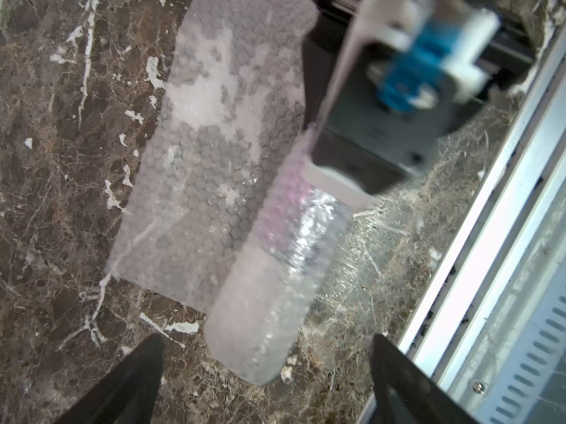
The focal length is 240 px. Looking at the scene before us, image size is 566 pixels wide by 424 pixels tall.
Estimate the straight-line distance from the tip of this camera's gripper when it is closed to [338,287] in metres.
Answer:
0.150

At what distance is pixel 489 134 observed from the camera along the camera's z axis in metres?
0.227

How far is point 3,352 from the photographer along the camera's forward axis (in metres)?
0.234

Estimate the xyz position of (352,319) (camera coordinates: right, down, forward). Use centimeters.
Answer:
(6.5, 9.7, 23.4)

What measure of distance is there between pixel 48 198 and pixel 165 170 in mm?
127

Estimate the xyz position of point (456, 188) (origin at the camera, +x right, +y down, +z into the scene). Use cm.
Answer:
(15.6, -2.0, 22.9)

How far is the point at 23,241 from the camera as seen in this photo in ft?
0.749

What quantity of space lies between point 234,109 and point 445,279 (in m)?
0.248

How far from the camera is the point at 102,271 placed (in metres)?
0.230

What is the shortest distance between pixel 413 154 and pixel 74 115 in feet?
0.983

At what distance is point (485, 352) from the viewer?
0.764 ft

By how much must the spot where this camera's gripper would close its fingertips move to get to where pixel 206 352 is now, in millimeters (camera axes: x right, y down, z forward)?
(-70, 82, 139)

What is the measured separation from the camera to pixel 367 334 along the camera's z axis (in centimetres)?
23.4

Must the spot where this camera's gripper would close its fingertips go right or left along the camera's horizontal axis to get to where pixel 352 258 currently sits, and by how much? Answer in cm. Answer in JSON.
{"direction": "right", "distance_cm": 7.2}

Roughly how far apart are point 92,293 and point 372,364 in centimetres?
26.9

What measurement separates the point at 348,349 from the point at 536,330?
166 millimetres

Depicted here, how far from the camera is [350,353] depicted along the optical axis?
0.235 metres

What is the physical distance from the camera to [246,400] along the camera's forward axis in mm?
236

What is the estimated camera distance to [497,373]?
0.766ft

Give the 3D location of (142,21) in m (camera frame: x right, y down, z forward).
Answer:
(-0.136, -0.173, 0.219)

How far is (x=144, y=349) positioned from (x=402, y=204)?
224 mm

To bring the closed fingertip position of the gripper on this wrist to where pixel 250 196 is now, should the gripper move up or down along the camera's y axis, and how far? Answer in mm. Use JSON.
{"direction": "up", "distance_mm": 64}
